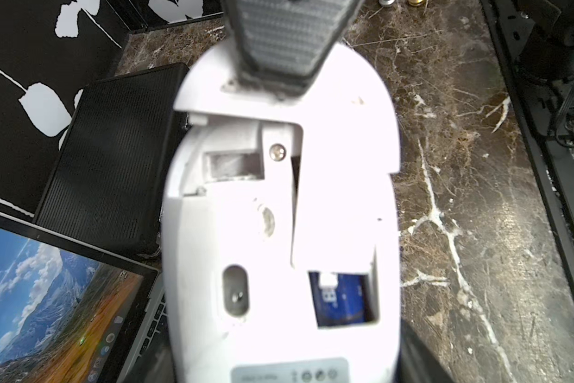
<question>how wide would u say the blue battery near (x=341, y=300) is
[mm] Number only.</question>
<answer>12</answer>
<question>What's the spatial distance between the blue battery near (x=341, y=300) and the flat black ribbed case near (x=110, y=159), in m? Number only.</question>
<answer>0.477</answer>
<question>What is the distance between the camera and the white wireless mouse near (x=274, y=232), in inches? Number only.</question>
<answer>2.8</answer>
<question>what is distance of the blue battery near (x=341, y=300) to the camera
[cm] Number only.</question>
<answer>7.2</answer>
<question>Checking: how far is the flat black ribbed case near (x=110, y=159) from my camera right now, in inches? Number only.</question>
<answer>18.2</answer>
